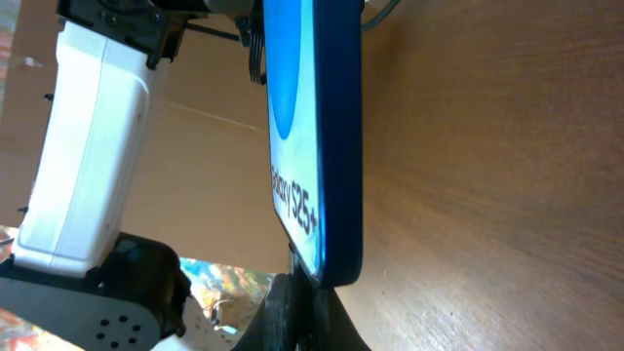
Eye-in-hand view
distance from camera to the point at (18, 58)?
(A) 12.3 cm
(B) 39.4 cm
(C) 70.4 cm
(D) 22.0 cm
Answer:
C
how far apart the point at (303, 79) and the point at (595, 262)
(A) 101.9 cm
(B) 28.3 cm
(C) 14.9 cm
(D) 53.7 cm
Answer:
B
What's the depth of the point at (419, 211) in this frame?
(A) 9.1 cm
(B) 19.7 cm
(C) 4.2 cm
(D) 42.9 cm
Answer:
D
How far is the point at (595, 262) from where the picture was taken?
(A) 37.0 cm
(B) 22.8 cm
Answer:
B
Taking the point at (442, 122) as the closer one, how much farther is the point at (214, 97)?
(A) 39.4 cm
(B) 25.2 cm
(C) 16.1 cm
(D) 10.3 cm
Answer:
A
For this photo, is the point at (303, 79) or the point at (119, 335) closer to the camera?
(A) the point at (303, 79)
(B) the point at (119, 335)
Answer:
A
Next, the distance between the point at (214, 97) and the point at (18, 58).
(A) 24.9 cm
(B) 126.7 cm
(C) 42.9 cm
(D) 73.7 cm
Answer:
C
